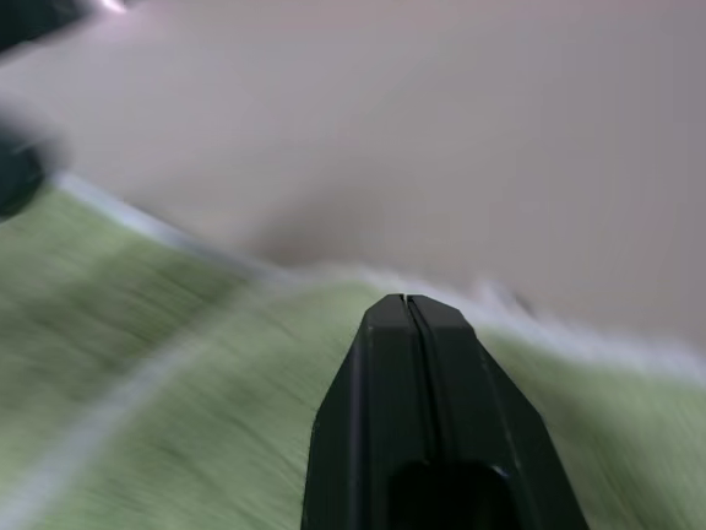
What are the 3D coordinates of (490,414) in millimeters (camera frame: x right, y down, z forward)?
(18, 19, 63)

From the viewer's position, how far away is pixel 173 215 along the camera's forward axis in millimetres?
219

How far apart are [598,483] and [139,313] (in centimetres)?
14.5

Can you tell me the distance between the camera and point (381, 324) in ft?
0.25

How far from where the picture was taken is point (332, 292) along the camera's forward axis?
0.15 m

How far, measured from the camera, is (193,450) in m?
0.12

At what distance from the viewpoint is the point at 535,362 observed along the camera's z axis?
12.1 cm

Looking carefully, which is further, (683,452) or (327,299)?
(327,299)

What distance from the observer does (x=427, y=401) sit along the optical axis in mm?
65

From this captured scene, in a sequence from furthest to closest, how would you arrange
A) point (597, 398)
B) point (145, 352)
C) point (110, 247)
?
point (110, 247)
point (145, 352)
point (597, 398)

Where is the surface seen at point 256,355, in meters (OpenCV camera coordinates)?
(-0.027, 0.025, 0.135)

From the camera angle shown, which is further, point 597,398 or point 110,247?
point 110,247

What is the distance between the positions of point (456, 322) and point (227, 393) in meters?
0.07

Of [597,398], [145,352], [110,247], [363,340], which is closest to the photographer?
[363,340]

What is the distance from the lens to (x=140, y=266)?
0.19m

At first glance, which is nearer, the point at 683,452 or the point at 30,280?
the point at 683,452

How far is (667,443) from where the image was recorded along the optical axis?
0.322 feet

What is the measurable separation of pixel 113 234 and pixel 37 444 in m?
0.10

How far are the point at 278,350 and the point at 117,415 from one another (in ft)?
0.16

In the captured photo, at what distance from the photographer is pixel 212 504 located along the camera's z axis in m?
0.11

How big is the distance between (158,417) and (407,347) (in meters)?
0.09

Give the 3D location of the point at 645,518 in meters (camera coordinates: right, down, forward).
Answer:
(0.054, 0.047, 0.088)
